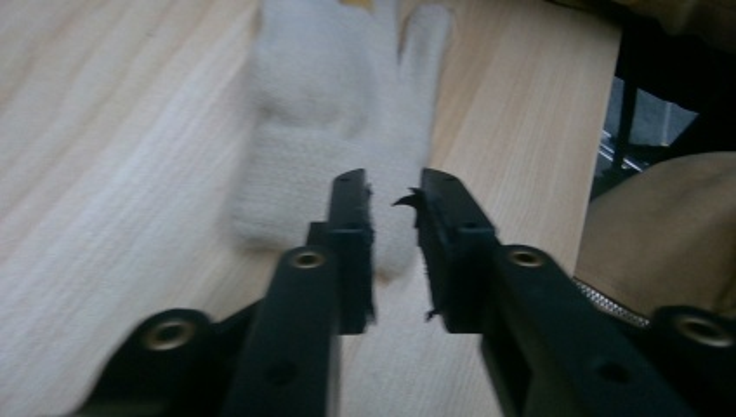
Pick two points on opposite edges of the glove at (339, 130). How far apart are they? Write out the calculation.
Actual span ≈ 8.5 cm
Edges: (256, 117), (429, 145)
Apparent span = sqrt((429 - 256)^2 + (145 - 117)^2) = 175 px
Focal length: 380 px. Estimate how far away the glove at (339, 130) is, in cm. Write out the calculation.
Distance = focal length * actual span / apparent span = 380 * 8.5 / 175 = 18.5 cm
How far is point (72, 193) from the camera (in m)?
0.138
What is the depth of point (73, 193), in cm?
13.8
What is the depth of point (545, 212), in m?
0.194
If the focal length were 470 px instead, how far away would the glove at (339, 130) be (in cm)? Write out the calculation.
Distance = focal length * actual span / apparent span = 470 * 8.5 / 175 = 22.8 cm
